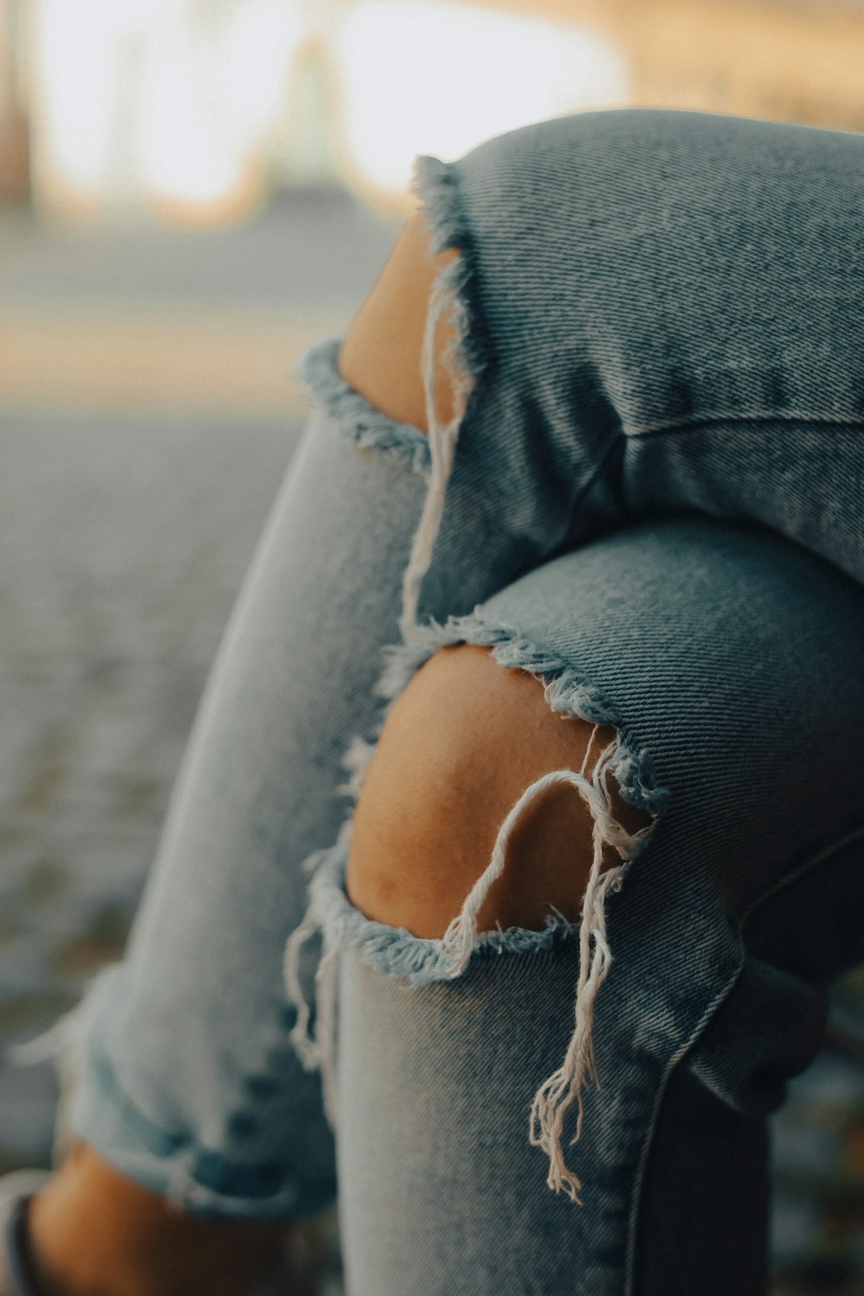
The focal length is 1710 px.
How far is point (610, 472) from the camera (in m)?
0.738
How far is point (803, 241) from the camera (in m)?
0.698
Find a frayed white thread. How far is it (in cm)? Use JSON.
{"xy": [588, 956], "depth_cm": 64.4}
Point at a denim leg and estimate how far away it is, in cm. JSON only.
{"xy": [251, 845], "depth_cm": 84.0}
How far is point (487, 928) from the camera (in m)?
0.661
